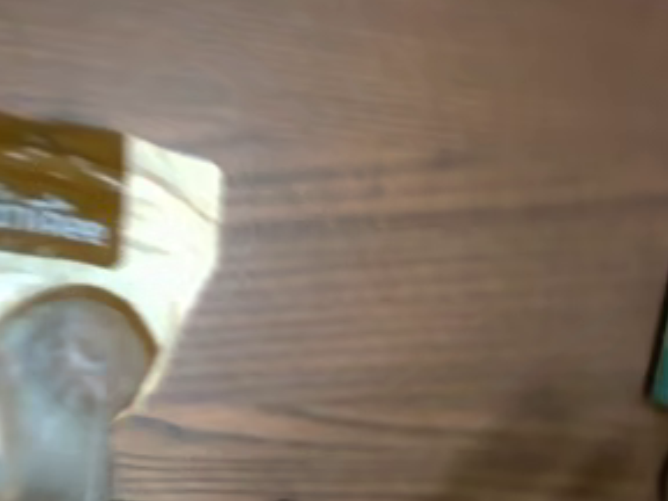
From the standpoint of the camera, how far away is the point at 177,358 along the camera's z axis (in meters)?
0.308

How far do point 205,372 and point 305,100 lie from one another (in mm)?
129

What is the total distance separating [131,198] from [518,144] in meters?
0.199

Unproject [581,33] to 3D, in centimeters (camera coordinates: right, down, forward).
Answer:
(12.1, -10.9, 41.4)

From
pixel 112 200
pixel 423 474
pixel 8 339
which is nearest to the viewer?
pixel 8 339

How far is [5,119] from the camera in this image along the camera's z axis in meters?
0.280

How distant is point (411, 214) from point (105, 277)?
0.154 meters

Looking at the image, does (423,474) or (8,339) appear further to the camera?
(423,474)

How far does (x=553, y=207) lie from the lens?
1.303 ft

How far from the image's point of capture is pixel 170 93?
317mm

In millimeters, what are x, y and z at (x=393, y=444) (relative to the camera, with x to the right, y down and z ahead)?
(25, 87, 348)

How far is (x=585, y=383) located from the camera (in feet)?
1.299

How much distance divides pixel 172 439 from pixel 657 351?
254mm

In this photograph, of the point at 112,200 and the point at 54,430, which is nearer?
the point at 54,430

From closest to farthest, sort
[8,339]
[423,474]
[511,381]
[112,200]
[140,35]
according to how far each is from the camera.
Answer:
[8,339]
[112,200]
[140,35]
[423,474]
[511,381]

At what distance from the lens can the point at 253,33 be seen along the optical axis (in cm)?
33.6

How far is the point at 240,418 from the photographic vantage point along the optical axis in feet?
1.043

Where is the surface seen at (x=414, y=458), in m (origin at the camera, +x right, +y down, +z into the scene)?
(0.035, 0.094, 0.352)

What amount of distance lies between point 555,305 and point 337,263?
117mm

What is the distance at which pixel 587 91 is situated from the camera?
413 millimetres

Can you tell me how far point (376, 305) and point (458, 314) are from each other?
0.138 feet

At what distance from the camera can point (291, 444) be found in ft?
1.073
